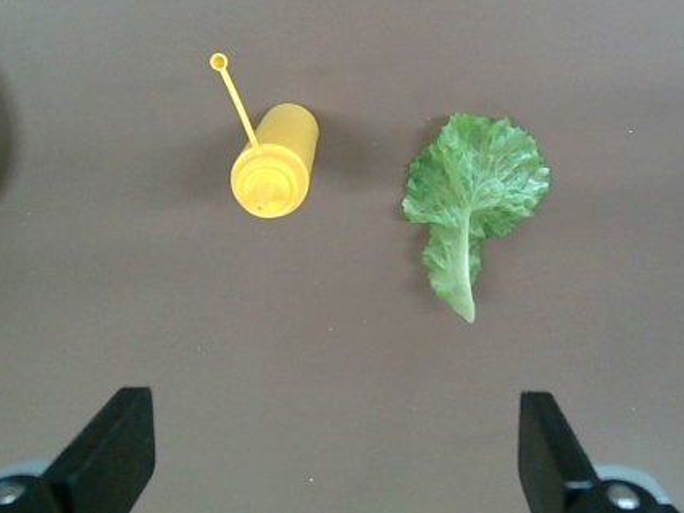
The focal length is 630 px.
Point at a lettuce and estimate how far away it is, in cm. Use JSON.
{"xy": [481, 176], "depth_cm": 51.2}
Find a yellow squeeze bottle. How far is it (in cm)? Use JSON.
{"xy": [273, 163], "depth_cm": 36.7}
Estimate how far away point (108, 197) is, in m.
0.521
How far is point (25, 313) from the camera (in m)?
0.548
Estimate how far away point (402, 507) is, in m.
0.632
